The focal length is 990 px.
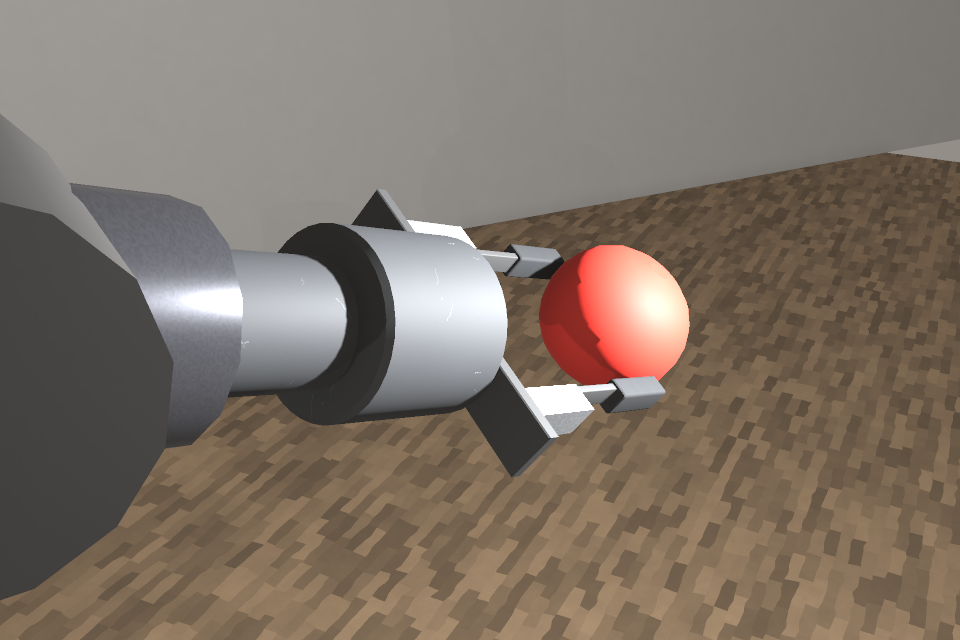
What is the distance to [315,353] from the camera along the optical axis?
311 millimetres

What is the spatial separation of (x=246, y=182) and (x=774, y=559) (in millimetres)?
1756

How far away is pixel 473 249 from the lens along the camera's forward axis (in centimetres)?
37.4

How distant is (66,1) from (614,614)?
1.90 meters

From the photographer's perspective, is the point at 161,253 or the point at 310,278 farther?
the point at 310,278

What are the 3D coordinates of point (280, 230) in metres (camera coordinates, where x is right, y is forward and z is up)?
(-0.580, 2.879, 0.260)

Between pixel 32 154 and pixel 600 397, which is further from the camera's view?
pixel 600 397

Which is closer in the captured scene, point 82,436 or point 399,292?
point 82,436

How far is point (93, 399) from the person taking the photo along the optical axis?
21.4cm

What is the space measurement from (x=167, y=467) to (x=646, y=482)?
95.2 centimetres

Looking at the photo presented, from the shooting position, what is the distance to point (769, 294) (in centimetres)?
274.1

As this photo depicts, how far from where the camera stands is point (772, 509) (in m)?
1.87

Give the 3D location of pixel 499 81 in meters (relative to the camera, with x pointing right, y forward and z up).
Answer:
(0.059, 3.019, 0.727)

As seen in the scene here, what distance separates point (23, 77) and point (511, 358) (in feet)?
4.48

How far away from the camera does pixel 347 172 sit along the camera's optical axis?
290.4cm

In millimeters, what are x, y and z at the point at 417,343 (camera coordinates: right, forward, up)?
(-21, 329, -8)

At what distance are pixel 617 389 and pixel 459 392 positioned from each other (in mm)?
99

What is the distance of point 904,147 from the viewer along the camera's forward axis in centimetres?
400.5

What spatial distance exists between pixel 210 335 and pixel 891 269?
294.0 centimetres

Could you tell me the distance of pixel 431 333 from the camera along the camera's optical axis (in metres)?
0.33

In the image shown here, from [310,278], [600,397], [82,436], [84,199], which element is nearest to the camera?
[82,436]

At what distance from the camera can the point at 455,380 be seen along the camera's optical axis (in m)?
0.35

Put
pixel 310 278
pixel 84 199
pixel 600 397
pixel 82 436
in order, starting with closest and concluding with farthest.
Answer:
pixel 82 436, pixel 84 199, pixel 310 278, pixel 600 397
